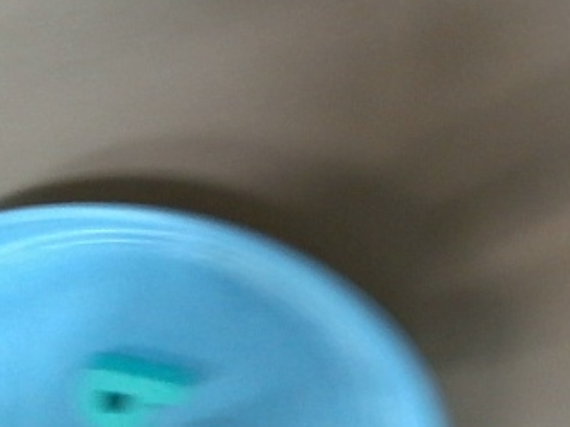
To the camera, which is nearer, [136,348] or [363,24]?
[363,24]

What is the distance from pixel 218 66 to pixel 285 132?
26 mm

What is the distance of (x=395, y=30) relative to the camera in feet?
0.583

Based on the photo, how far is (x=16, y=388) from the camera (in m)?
0.226

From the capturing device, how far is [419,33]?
0.583ft

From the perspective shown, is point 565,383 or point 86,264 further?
point 565,383

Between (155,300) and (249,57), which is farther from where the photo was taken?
(155,300)

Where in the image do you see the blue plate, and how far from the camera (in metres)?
(2, 300), 0.209 metres

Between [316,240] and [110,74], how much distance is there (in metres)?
0.075

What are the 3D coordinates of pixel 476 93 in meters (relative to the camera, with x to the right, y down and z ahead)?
(0.054, -0.034, 0.183)

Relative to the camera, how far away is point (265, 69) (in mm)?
184

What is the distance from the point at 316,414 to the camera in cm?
22.2

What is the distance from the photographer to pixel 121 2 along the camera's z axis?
18.0 centimetres

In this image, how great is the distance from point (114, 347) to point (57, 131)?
69mm

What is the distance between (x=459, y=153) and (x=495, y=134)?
12 millimetres

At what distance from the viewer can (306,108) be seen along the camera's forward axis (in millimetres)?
188

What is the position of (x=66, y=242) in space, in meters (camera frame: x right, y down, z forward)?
(-0.061, 0.008, 0.199)

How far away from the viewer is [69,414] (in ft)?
0.751

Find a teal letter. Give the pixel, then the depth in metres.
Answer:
(134, 390), 0.220 metres
